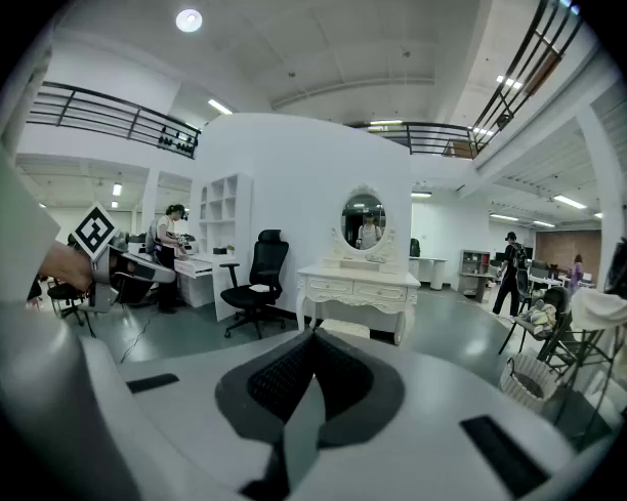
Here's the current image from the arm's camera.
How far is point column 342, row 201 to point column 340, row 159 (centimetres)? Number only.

47.6

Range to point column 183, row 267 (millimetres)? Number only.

1498

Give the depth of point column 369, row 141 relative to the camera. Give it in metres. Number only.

1.387

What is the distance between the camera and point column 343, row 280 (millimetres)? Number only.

1177

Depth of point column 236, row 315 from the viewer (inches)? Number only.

70.7

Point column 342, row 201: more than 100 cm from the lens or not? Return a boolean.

true

